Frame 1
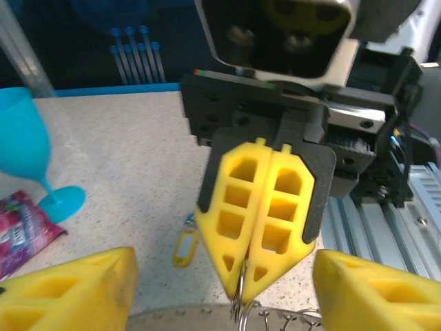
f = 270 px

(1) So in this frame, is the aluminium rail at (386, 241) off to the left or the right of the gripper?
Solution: right
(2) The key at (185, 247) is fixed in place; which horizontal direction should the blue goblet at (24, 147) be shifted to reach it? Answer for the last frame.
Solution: right
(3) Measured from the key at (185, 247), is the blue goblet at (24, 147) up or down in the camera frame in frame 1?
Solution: up
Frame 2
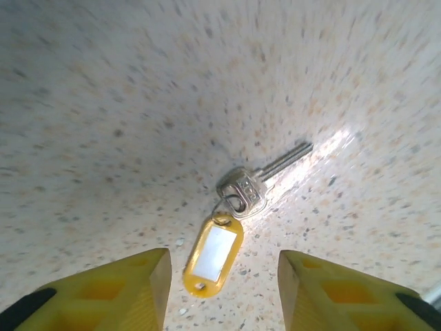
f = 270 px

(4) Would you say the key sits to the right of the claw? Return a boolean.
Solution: True
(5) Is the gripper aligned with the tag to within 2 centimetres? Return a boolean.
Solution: False
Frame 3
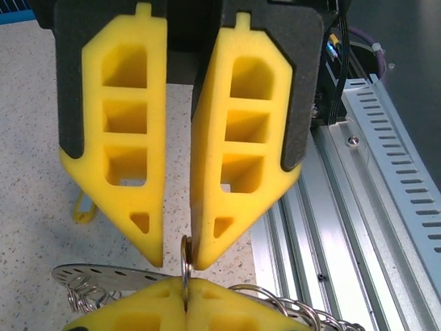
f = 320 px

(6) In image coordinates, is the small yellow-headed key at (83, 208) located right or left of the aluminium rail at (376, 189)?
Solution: left
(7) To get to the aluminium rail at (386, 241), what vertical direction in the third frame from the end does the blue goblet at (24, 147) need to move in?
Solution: down
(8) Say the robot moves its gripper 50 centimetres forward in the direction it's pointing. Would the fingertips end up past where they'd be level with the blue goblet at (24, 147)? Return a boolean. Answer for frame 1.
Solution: True
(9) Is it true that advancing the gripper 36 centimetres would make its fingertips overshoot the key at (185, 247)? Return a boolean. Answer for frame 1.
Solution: True
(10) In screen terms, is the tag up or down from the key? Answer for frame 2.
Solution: down
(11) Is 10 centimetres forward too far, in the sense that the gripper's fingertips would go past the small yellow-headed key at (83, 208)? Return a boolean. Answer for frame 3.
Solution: False
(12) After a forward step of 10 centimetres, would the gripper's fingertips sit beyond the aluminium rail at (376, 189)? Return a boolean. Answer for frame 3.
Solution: False
